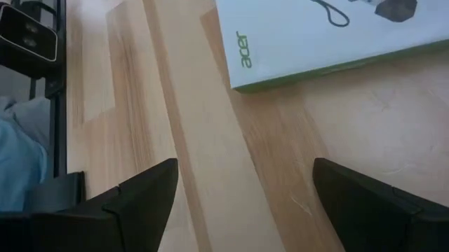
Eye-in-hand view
* **shift to point the jaws at the box near <329, 35>:** 38 mm to the right; 59 mm up.
* **forward gap from the fingertips along the tool axis to the box near <329, 35>:** 19 mm.
